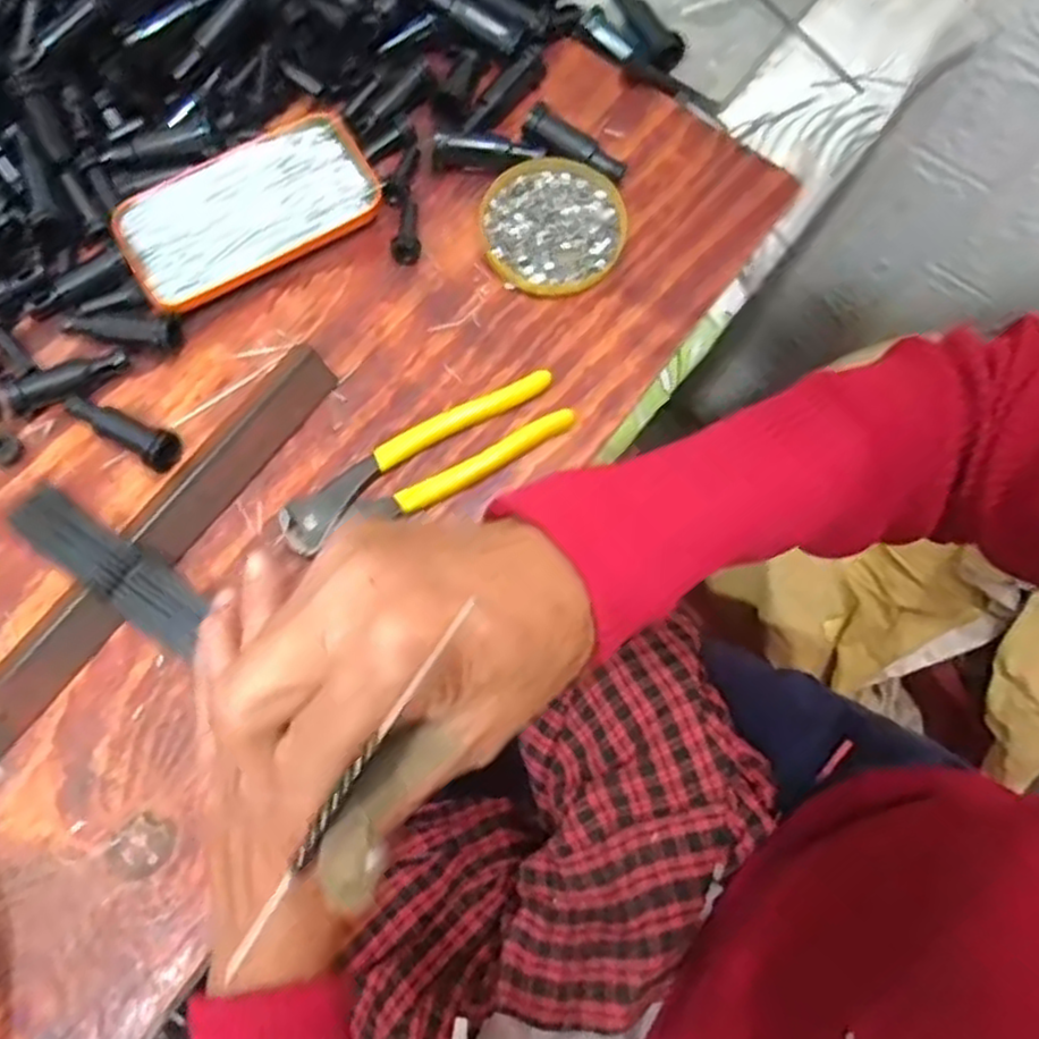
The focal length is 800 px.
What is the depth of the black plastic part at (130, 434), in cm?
43.6
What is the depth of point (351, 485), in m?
0.42
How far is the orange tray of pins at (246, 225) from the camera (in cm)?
46.8
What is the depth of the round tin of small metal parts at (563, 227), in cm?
46.5
